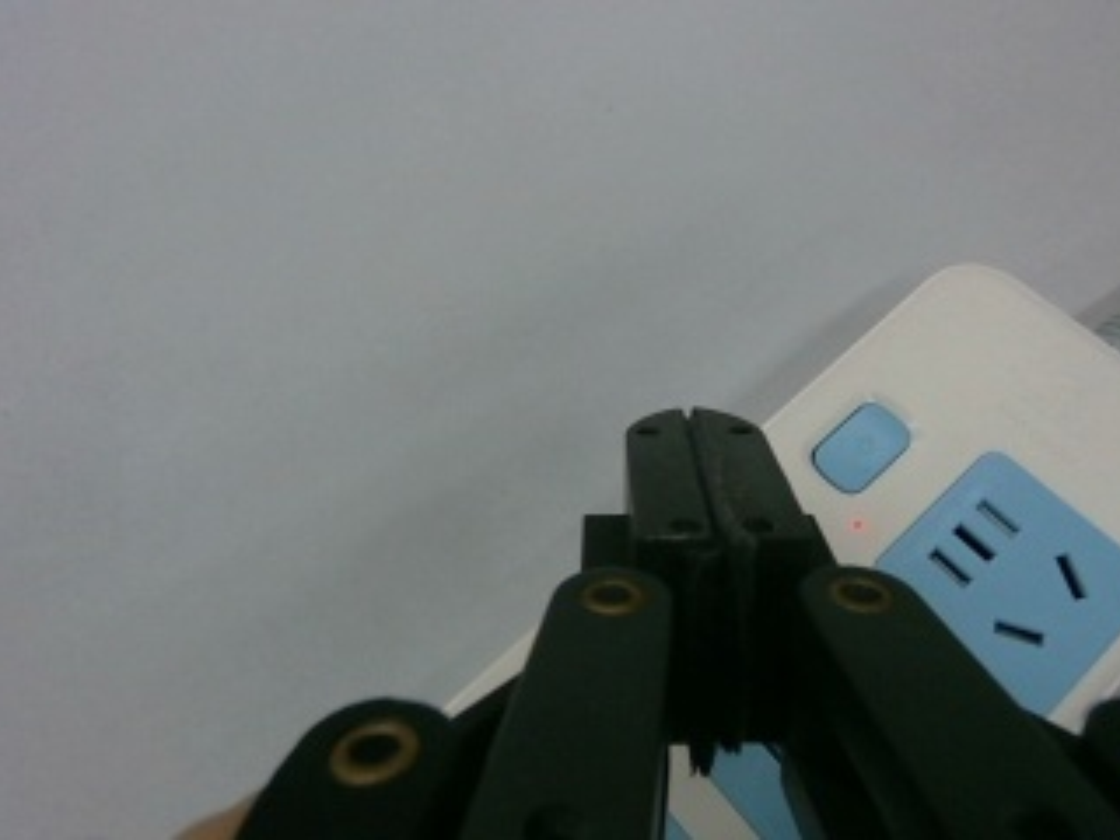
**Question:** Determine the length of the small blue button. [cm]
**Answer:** 1.8 centimetres

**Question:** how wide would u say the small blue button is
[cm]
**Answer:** 1.1 centimetres

